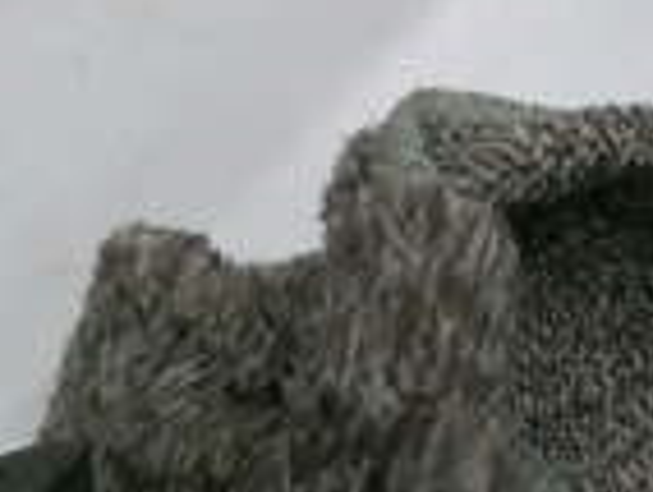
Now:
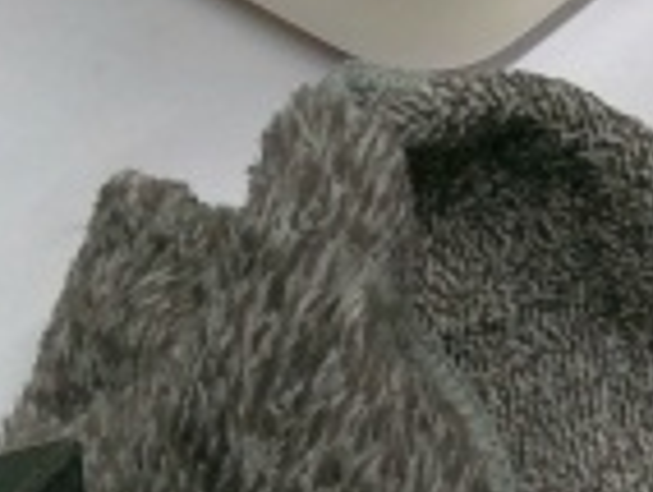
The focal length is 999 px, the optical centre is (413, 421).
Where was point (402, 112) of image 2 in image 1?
[491, 166]
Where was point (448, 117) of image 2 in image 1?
[550, 170]
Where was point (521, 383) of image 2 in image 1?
[624, 476]
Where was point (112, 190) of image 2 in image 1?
[116, 254]
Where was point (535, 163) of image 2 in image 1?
[648, 214]
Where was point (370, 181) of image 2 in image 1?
[487, 306]
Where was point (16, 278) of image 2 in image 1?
out of view
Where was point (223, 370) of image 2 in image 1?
out of view
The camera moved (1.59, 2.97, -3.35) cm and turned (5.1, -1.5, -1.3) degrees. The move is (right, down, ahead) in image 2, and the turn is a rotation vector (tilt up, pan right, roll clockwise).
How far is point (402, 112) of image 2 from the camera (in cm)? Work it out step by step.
Same point in image 1: (491, 166)
Lens distortion: small
Without the rotation = (491, 166) rotated by (-5.1, 1.5, 1.3) degrees = (520, 260)
Parallax in y = 260 - 112 = 148 px
Pixels from centre = 260 - 421 = -161 px
Depth = (focal length * move down - pixels from centre * move ahead) / parallax = (999 * 2.97 - (-161) * (-3.35)) / 148 = (2967.03 - 539.35) / 148 = 2427.68 / 148 = 16.4 cm
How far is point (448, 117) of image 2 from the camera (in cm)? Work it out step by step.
Same point in image 1: (550, 170)
Lens distortion: small
Without the rotation = (550, 170) rotated by (-5.1, 1.5, 1.3) degrees = (579, 265)
Parallax in y = 265 - 117 = 148 px
Pixels from centre = 265 - 421 = -156 px
Depth = (focal length * move down - pixels from centre * move ahead) / parallax = (999 * 2.97 - (-156) * (-3.35)) / 148 = (2967.03 - 522.6) / 148 = 2444.43 / 148 = 16.5 cm
